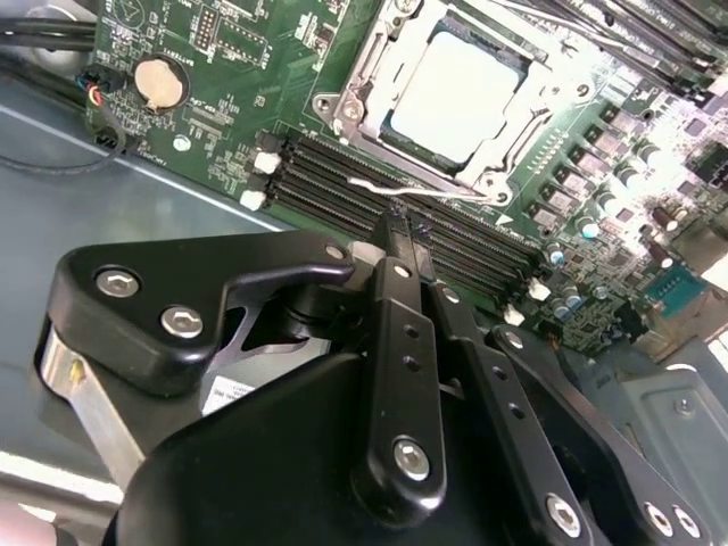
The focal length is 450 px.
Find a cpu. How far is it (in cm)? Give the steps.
Position in the image: (455, 98)
Endpoints: (429, 149), (483, 51)
Apparent size = √((483 − 429)² + (149 − 51)²) = 112 px
Real size ≈ 4.3 cm
Distance from the camera = focal length × real size / apparent size = 450 × 4.3 / 112 = 17.3 cm
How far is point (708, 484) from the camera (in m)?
0.172
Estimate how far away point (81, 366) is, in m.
0.072
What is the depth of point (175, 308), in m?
0.074
